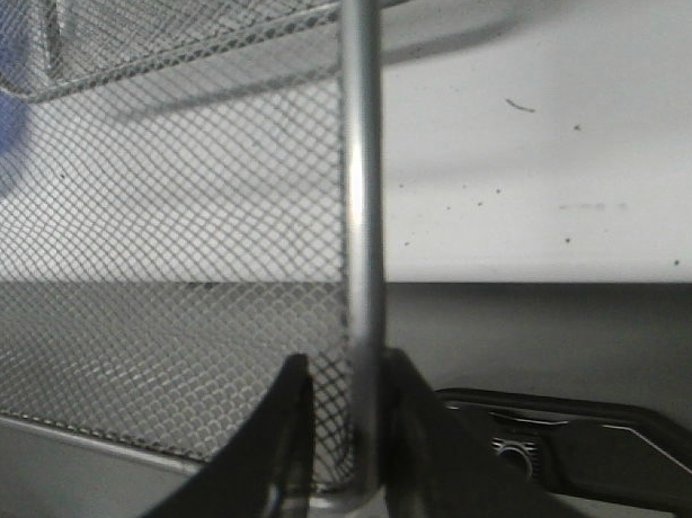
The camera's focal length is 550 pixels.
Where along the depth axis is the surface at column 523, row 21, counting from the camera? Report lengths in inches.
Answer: About 8in.
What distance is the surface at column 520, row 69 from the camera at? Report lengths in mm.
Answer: Roughly 194mm.
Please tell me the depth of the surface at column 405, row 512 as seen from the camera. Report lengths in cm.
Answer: Somewhere near 9cm.
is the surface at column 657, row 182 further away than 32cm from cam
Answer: no
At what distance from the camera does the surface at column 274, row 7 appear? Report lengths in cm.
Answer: About 22cm.
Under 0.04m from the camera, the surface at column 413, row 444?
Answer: no
